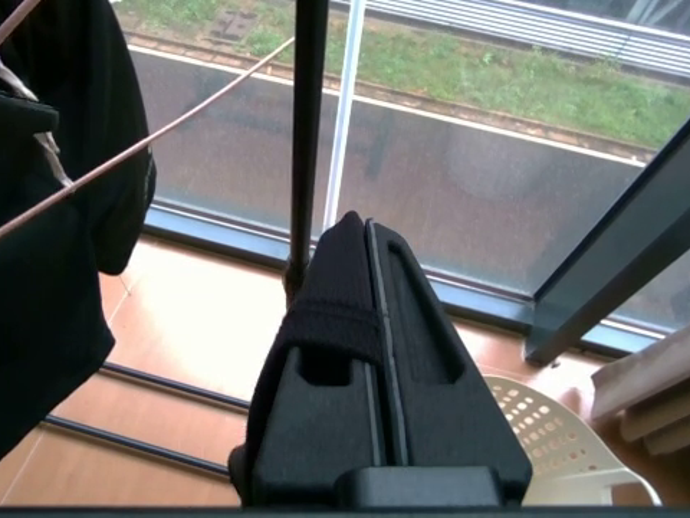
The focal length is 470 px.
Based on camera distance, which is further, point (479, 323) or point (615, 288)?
point (479, 323)

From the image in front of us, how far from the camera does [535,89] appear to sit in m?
0.90

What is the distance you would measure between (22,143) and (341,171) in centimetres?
81.0

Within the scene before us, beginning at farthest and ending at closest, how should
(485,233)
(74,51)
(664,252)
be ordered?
(485,233)
(664,252)
(74,51)

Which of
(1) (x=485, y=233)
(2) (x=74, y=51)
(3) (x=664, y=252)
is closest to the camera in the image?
(2) (x=74, y=51)

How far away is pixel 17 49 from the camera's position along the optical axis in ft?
1.56

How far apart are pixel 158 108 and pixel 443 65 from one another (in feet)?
2.33

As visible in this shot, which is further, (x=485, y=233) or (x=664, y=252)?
(x=485, y=233)

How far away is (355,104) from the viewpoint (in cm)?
101.6

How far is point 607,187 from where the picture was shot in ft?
3.43

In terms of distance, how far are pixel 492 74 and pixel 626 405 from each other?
851 mm

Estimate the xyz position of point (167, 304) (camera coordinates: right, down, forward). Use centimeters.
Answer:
(-51.4, 13.1, 132.6)

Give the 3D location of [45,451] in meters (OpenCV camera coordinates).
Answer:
(-0.721, 0.463, 1.080)

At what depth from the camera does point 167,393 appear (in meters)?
1.19

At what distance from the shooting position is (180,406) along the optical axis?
1.18 m

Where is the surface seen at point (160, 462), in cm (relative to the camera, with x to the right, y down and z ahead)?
(-44.5, 49.1, 109.7)

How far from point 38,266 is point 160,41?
0.70 meters

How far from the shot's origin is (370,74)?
948 millimetres

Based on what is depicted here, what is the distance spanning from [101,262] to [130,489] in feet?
2.24

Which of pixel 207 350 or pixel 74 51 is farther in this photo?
pixel 207 350

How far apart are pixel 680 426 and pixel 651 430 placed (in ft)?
0.20

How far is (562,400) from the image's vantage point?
131.4 centimetres

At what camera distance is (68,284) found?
549 millimetres
